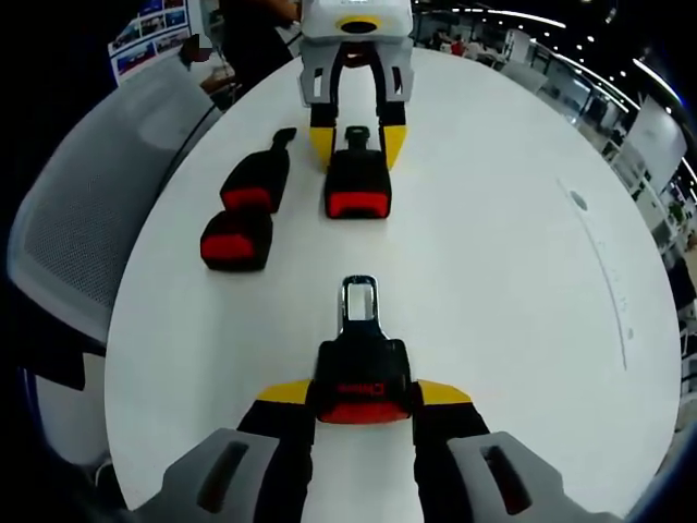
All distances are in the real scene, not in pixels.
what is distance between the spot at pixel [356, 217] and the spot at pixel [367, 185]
2.8cm.
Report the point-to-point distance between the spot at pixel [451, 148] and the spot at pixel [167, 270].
34.5cm.
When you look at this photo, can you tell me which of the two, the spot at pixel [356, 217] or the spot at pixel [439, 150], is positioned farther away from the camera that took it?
The spot at pixel [439, 150].
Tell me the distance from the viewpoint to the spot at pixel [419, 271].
16.5cm.
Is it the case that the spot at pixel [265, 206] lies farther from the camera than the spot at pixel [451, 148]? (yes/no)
No.
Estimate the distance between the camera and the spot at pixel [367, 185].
16.2cm.
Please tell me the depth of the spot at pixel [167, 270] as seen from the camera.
16.3cm.
